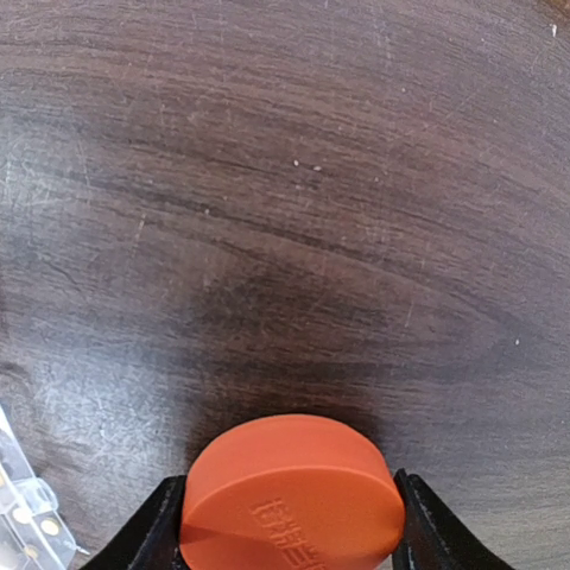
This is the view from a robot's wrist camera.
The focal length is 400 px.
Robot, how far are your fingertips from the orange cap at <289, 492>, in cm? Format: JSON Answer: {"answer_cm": 2.5}
